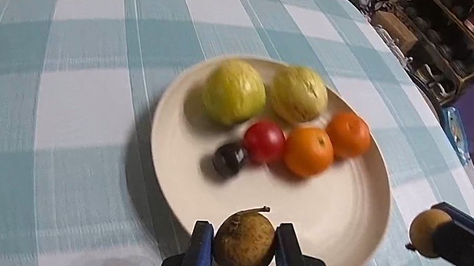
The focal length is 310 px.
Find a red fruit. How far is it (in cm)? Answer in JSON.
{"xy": [265, 141], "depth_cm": 22.0}
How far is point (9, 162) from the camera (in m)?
0.166
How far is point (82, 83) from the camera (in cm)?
22.1
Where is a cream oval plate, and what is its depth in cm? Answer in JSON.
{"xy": [337, 211], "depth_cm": 24.1}
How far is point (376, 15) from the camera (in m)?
1.456
